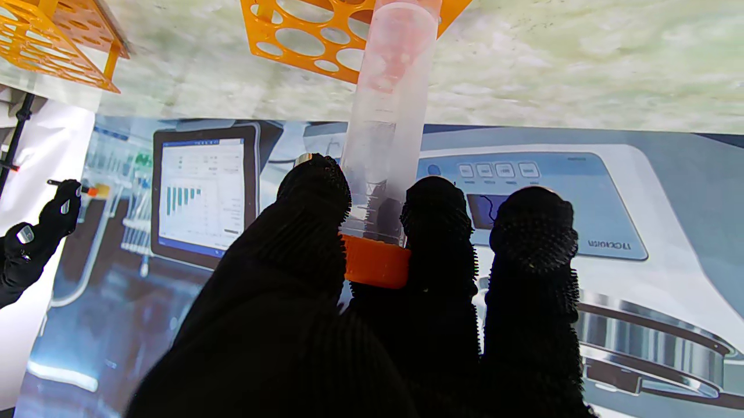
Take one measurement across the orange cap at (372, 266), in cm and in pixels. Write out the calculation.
Actual size ≈ 1.5 cm
Opposite edges: (369, 284), (378, 241)
Apparent size = √((378 − 369)² + (284 − 241)²) = 44 px
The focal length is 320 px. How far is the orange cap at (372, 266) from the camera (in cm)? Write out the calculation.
Distance from the camera = focal length × actual size ÷ apparent size = 320 × 1.5 ÷ 44 = 10.9 cm
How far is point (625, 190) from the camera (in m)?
0.485
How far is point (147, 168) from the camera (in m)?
0.938
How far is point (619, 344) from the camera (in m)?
0.459
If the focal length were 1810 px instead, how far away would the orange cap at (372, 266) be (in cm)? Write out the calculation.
Distance from the camera = focal length × actual size ÷ apparent size = 1810 × 1.5 ÷ 44 = 61.7 cm
